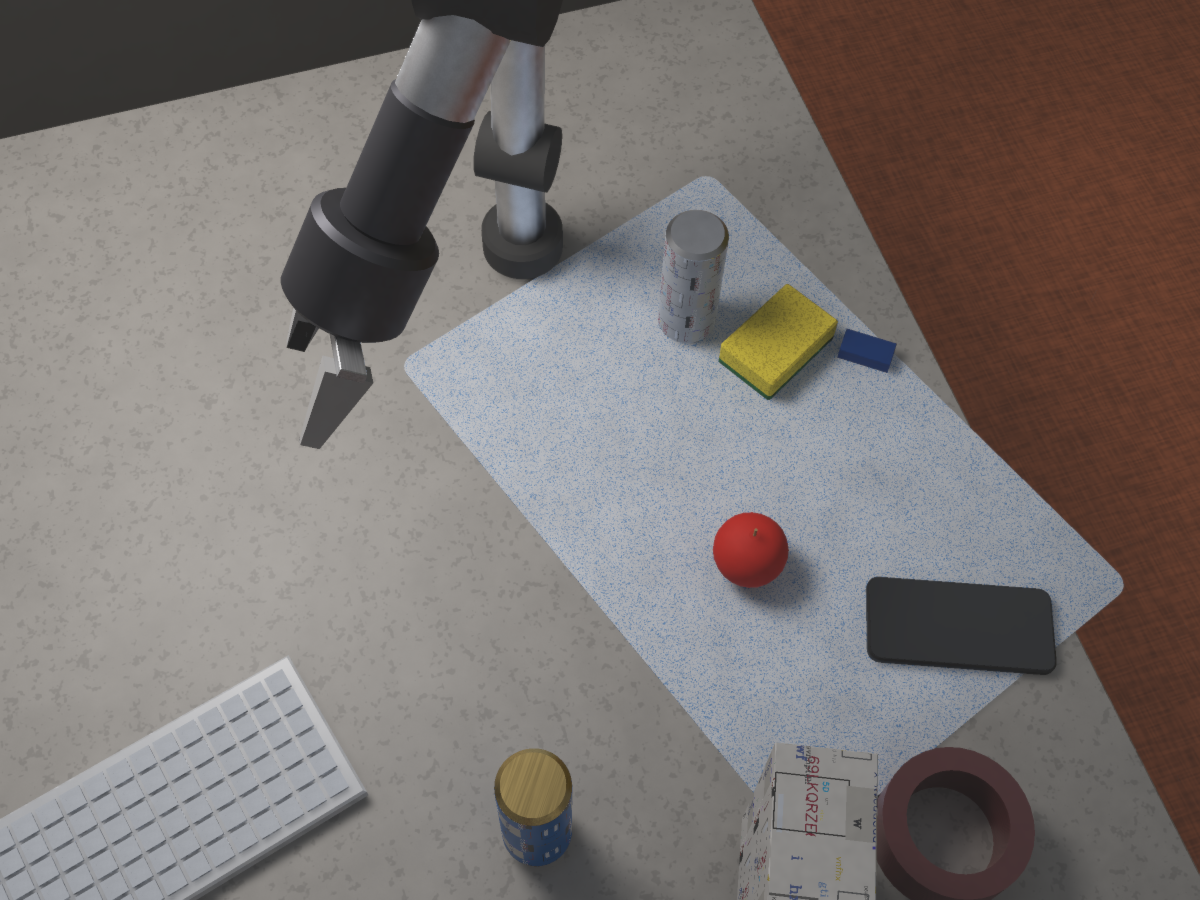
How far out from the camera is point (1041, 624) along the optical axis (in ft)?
3.789

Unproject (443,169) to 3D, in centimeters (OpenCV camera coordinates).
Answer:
(-8.0, -14.4, 72.7)

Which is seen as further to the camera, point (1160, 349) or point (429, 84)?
point (1160, 349)

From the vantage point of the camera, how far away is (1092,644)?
180.6 centimetres

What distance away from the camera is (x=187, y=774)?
107.9 cm

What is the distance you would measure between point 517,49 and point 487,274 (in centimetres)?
27.5

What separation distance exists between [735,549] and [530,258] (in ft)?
1.128

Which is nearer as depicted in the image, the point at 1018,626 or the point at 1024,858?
the point at 1024,858

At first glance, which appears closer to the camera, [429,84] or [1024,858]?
[429,84]

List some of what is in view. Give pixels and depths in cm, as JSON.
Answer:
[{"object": "sponge", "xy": [777, 341], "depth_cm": 125.6}, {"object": "block", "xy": [867, 350], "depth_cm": 127.1}]

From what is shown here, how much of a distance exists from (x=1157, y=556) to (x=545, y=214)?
3.402 ft

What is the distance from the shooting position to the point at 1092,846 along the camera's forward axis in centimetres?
108.0

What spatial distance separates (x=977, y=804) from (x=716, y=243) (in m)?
0.492

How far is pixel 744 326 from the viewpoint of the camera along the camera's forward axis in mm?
1262

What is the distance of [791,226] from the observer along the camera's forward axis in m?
1.354

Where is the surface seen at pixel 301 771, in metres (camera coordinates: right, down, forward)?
(-0.227, 0.245, 1.079)

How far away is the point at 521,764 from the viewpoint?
3.168 feet

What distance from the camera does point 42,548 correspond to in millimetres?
1181
